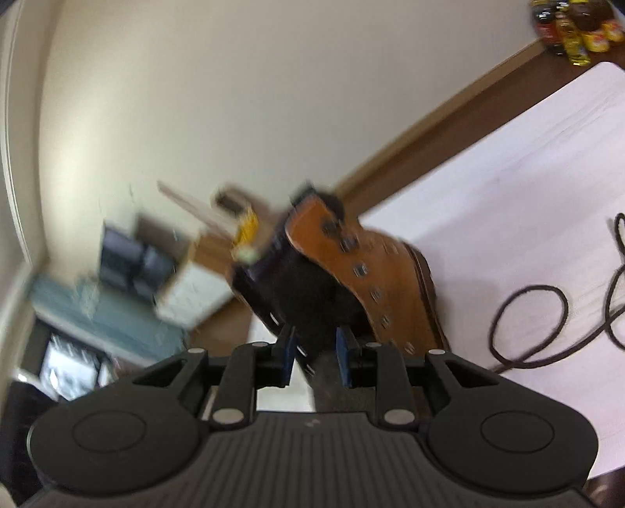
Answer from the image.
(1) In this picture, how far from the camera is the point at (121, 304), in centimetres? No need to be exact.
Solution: Its depth is about 296 cm.
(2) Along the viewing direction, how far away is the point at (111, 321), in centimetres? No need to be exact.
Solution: I'd say 290 cm.
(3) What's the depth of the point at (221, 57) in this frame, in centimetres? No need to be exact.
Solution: Approximately 106 cm.
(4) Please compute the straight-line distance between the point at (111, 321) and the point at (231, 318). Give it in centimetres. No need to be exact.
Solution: I'd say 198 cm.
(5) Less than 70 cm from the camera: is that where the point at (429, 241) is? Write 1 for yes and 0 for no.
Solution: 1
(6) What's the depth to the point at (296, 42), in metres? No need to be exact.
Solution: The camera is 1.01 m from the point at (296, 42).
